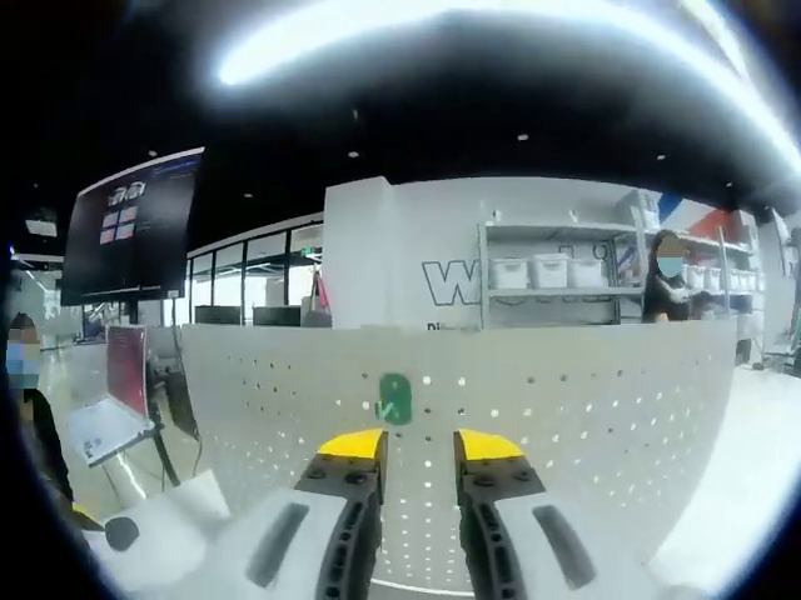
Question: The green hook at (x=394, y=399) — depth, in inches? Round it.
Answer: 8in

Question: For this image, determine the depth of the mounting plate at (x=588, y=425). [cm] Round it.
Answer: 16cm

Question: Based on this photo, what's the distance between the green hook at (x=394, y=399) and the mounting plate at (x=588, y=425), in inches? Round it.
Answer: 6in

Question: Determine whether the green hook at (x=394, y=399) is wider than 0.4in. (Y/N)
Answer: Y

